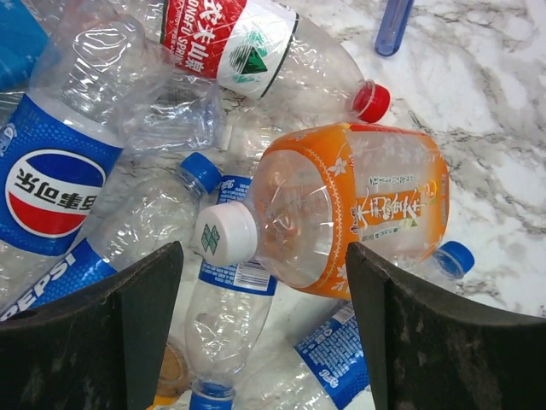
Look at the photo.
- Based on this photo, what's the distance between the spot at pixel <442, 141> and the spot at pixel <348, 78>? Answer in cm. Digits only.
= 13.4
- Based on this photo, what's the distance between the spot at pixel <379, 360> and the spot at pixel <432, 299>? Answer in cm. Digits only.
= 3.3
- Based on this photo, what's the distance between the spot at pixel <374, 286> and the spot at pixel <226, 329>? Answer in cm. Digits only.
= 14.3
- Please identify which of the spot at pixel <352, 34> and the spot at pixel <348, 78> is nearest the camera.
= spot at pixel <348, 78>
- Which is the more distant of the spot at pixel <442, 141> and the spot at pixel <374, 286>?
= spot at pixel <442, 141>
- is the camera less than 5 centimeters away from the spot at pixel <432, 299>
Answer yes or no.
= no
